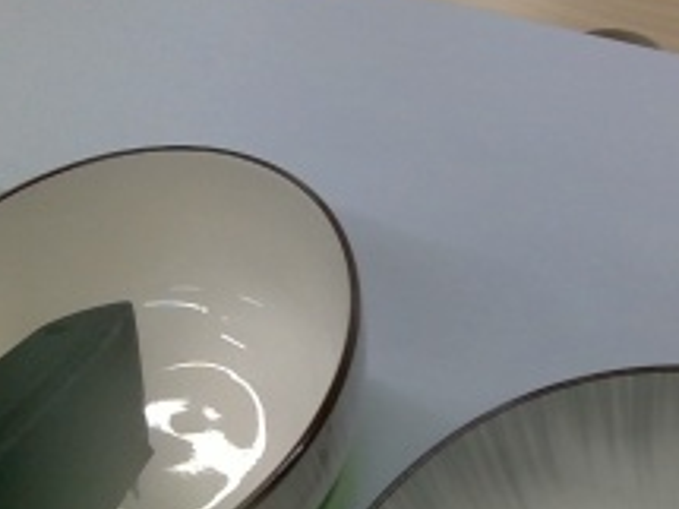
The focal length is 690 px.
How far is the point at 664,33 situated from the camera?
34.6 centimetres

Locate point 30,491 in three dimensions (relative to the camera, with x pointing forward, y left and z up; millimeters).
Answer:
(66, 29, -23)

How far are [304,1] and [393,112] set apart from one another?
0.113m

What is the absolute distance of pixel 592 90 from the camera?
11.35 inches

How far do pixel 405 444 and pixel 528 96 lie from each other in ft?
0.555

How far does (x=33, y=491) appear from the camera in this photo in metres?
0.067

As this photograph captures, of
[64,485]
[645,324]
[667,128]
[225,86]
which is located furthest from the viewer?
[225,86]

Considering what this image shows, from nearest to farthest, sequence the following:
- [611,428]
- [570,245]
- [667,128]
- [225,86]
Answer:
[611,428] → [570,245] → [667,128] → [225,86]

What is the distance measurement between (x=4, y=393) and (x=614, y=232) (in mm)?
210

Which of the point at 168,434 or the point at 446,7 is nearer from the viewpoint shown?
the point at 168,434

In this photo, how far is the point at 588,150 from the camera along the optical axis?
26.4 centimetres

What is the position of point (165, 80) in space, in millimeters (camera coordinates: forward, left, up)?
(340, 82, 83)

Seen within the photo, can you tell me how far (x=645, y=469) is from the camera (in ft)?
0.526

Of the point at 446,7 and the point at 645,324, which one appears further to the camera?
the point at 446,7

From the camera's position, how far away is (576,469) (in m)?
0.161

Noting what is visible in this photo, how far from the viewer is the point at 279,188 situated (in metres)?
0.176

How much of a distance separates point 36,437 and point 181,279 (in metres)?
0.140

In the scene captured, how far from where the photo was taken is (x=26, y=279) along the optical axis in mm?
190

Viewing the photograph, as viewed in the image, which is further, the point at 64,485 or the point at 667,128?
the point at 667,128

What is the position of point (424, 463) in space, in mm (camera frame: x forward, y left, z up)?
(154, -20, -48)

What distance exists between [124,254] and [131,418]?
0.400 feet

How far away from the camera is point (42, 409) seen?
0.069 metres

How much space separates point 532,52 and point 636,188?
0.097m
